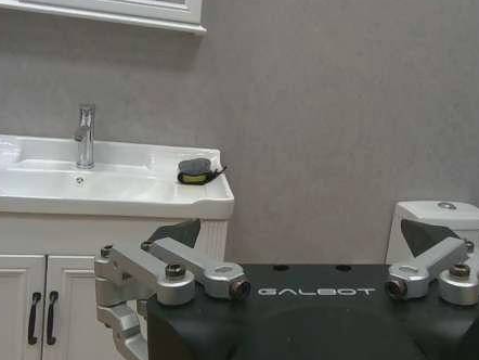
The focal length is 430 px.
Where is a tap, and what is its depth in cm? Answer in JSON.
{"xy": [87, 110], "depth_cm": 120.6}
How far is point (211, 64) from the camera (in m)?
1.36
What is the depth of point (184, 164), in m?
1.25
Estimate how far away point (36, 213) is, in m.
0.87
